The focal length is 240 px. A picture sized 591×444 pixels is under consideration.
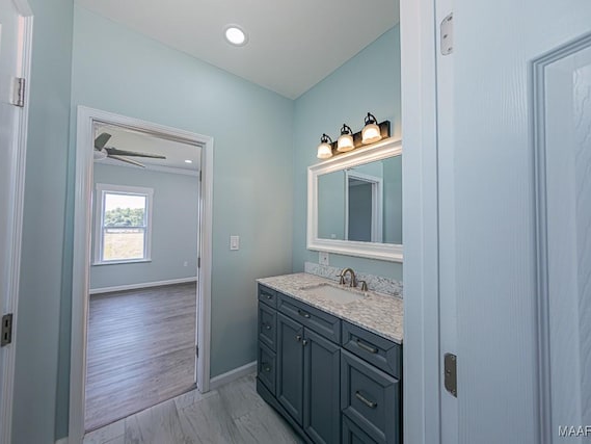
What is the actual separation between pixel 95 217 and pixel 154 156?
2.61 m

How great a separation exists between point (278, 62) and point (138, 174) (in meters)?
4.36

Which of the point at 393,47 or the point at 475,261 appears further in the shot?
the point at 393,47

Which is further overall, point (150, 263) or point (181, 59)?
point (150, 263)

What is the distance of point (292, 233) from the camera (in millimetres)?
2554

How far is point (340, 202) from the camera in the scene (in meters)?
2.09

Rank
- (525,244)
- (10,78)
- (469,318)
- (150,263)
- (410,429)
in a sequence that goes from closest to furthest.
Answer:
(525,244) < (469,318) < (410,429) < (10,78) < (150,263)

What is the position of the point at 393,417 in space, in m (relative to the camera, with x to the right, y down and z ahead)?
(0.41, 0.83, 1.01)

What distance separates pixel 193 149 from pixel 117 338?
9.37 feet

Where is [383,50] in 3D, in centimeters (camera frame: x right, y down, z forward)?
(64, -124, 173)

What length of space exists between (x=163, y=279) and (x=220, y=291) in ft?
13.1

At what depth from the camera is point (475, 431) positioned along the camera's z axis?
48cm

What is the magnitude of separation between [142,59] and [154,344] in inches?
113

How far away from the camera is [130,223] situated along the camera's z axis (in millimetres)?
5015

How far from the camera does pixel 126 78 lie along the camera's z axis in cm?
168

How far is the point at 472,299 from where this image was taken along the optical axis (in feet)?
1.58

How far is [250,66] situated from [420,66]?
1873mm

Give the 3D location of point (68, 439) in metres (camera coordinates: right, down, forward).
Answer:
(-1.38, 1.32, 1.43)

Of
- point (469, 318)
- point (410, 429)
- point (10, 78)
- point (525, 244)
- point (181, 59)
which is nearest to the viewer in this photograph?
point (525, 244)

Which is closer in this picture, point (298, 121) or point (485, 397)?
point (485, 397)

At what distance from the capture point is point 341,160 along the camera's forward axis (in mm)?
2040

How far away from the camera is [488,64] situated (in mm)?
459

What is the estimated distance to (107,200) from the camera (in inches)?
187
